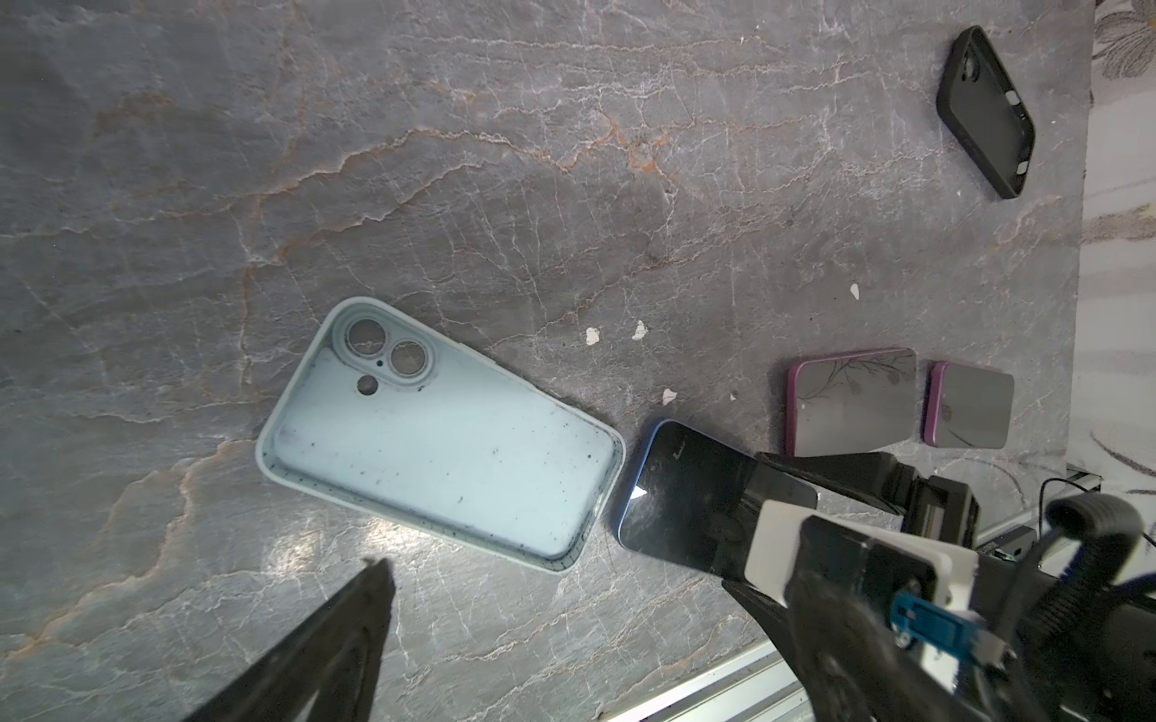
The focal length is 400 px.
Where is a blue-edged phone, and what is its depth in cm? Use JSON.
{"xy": [700, 490], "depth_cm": 23.9}
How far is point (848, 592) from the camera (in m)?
0.130
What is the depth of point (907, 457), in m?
0.348
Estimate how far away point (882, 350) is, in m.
0.319
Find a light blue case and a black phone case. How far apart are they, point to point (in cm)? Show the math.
Light blue case: pixel (455, 452), depth ≈ 18.7 cm
Black phone case: pixel (981, 109), depth ≈ 35.0 cm
Difference across the image ≈ 47.0 cm
Depth difference = 35.0 − 18.7 = 16.3 cm
Distance = √(difference across the image² + depth difference²) = √(47.0² + 16.3²) = 49.7 cm
